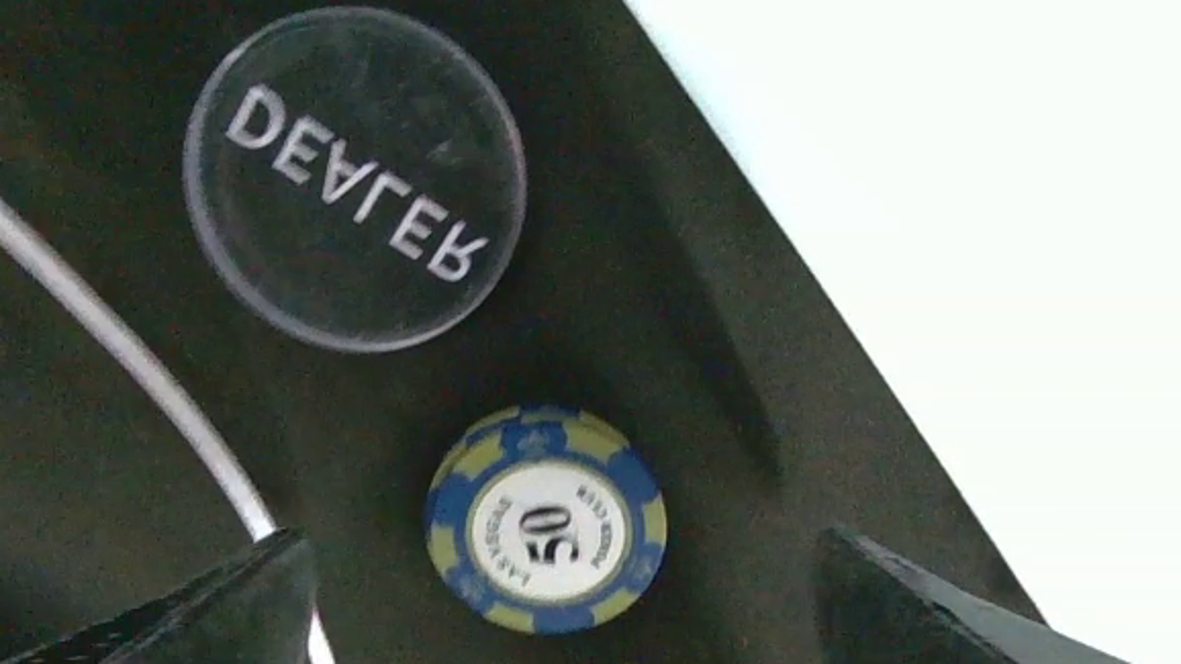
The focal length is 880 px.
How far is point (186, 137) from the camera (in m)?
0.134
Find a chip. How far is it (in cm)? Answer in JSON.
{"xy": [546, 530], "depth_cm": 15.0}
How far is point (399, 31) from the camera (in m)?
0.126
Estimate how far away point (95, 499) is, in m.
0.158
